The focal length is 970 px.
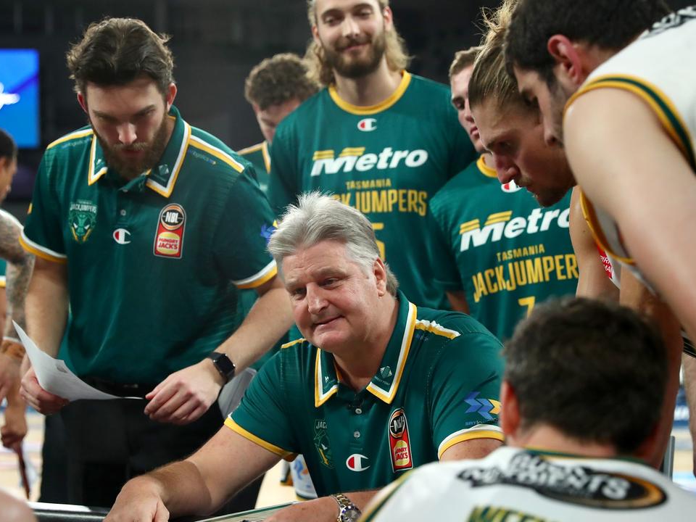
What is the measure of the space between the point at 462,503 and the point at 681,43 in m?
0.76

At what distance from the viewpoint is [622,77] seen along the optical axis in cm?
140

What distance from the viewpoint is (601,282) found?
103 inches

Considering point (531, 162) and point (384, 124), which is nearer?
point (531, 162)

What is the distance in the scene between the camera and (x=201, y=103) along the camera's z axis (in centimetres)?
1341

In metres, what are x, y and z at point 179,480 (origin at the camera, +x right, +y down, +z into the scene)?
(-0.43, 0.56, 2.49)

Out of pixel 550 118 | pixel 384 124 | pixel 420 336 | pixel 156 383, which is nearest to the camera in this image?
pixel 550 118

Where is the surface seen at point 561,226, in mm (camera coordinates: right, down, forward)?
(736, -119, 3359)

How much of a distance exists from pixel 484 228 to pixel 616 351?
7.52 ft

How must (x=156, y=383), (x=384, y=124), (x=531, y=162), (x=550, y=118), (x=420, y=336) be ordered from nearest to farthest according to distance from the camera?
(x=550, y=118) → (x=531, y=162) → (x=420, y=336) → (x=156, y=383) → (x=384, y=124)

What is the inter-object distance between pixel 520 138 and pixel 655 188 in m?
0.96

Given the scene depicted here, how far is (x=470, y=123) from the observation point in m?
3.57

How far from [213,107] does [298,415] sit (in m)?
11.1

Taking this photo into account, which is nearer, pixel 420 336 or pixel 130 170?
pixel 420 336

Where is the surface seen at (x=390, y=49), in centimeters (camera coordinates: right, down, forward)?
(19, -93, 425)

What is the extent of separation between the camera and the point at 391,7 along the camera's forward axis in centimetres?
1303

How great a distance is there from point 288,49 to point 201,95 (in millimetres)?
1408

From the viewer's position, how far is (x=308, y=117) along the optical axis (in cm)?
422

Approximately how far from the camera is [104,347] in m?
3.26

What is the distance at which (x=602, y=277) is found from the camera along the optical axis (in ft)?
8.58

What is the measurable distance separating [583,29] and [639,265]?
500 millimetres

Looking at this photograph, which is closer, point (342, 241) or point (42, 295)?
point (342, 241)

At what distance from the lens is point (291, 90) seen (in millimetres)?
5702
